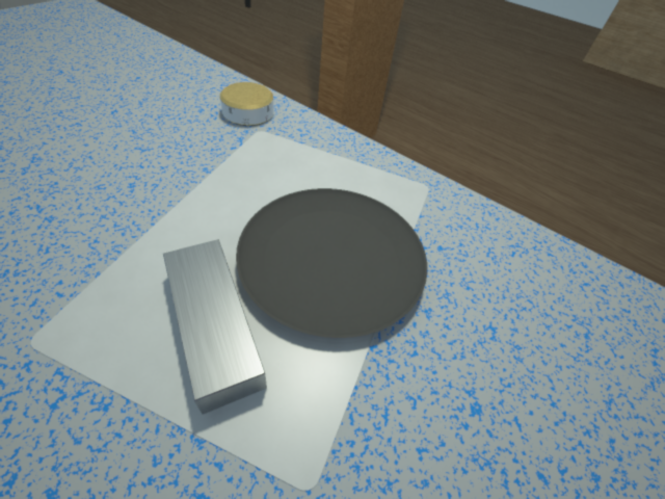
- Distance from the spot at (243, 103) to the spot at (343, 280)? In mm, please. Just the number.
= 341
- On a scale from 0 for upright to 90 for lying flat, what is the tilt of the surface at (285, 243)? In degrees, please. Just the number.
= 90
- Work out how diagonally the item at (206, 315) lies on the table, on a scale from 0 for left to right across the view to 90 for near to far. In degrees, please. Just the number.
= 65
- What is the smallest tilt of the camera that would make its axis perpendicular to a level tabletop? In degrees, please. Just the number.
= 41
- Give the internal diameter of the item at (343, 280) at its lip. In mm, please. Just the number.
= 207
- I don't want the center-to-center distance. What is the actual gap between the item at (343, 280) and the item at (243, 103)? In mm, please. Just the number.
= 187
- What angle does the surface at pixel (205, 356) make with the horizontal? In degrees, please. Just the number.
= 0
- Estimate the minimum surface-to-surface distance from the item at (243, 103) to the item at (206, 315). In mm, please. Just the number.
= 272
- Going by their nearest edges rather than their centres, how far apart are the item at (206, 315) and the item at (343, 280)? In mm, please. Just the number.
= 8
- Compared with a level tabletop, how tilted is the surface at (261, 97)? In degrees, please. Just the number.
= 1
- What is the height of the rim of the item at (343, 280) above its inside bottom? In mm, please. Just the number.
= 13
